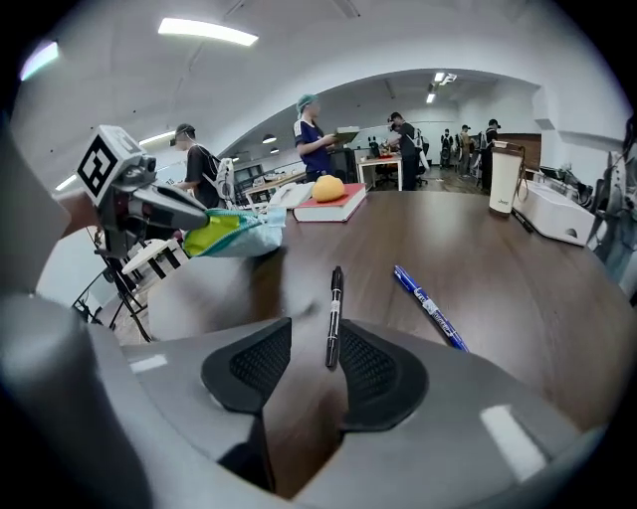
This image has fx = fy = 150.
camera-to-blue pen at column 428, row 307 distance:
5.5 inches
the pencil pouch at column 237, row 232-to-surface at column 438, row 145 depth gap:
141.1 inches
depth reading for the black pen at column 335, row 299:
7.2 inches
the surface at column 404, row 154 camera range:
94.5 inches
Distance (the black pen at column 335, row 299, the blue pen at column 428, row 307):
4.3 inches
